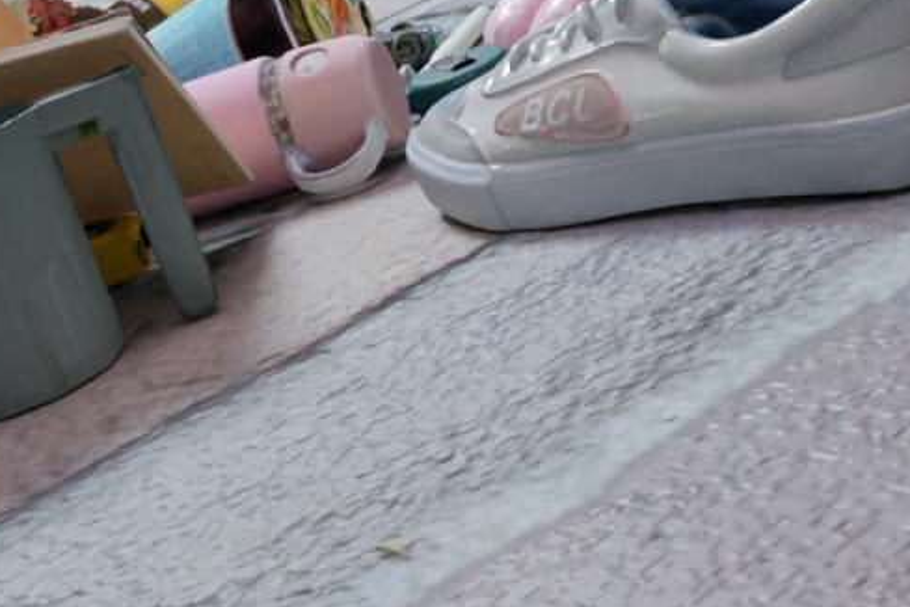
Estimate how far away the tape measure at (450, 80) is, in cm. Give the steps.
Edges: (410, 111), (505, 48)
Physical size ≈ 5.7 cm
Apparent size = √((505 − 410)² + (111 − 48)²) = 114 px
Focal length ≈ 1710 px
Distance from the camera = focal length × physical size / apparent size = 1710 × 5.7 / 114 = 85.5 cm
